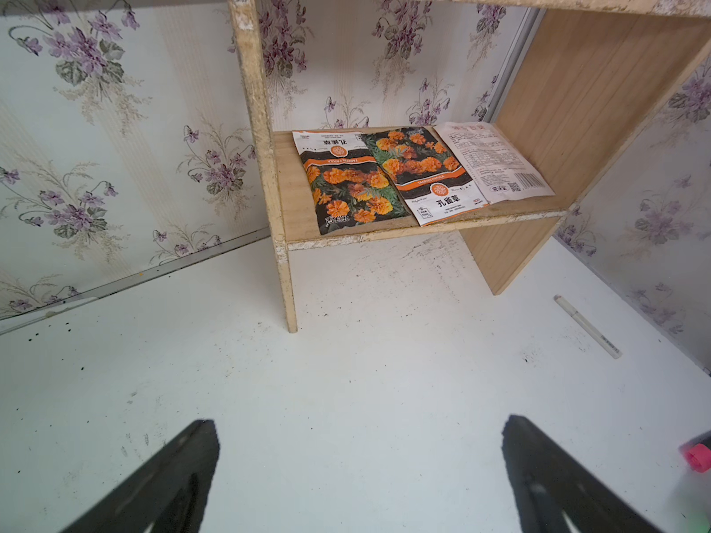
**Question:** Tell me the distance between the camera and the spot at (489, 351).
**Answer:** Its depth is about 50.5 cm.

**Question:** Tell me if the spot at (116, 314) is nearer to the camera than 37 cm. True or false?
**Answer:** False.

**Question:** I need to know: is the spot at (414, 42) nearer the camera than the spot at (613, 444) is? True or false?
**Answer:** False.

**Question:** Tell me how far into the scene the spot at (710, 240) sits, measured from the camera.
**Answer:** Its depth is about 52.5 cm.

